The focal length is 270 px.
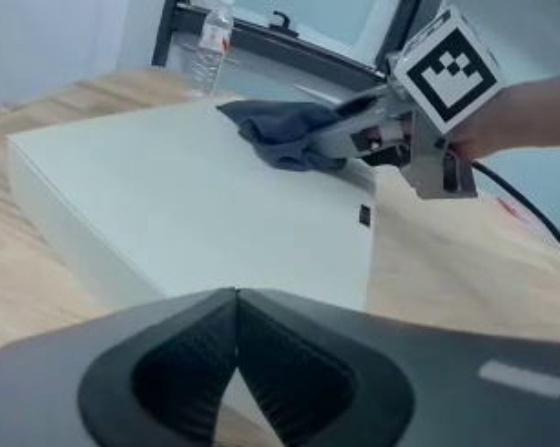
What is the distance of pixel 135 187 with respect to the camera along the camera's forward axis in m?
0.16

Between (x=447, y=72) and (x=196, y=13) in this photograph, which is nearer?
(x=447, y=72)

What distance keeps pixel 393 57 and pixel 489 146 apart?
12.2 centimetres

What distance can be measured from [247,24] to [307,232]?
1.00 m

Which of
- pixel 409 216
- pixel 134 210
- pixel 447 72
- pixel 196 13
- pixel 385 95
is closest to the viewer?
pixel 134 210

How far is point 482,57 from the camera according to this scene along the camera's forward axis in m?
0.16

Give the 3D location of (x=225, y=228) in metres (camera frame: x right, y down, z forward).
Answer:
(-0.032, 0.004, 0.163)

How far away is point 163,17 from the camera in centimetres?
77.9

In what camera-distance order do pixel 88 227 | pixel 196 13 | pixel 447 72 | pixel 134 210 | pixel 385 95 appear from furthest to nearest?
1. pixel 196 13
2. pixel 385 95
3. pixel 447 72
4. pixel 134 210
5. pixel 88 227

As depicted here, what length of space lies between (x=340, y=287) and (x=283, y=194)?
85mm

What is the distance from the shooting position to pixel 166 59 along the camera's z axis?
93.9cm

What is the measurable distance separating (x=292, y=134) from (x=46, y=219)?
0.719 ft

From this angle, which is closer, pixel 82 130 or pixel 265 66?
pixel 82 130

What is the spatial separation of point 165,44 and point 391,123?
1.04 m

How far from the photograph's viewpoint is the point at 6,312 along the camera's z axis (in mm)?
113

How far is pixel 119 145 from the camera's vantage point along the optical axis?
0.593 ft

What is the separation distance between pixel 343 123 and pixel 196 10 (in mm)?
967

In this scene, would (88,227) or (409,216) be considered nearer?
(88,227)

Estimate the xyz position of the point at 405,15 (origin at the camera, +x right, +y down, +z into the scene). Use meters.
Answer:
(0.503, -0.734, 0.809)

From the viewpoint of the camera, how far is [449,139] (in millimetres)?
216

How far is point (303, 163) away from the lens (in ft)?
0.87

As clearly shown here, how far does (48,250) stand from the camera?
15.3 centimetres

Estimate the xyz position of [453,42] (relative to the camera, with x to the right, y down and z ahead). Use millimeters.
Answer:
(131, -120, 158)
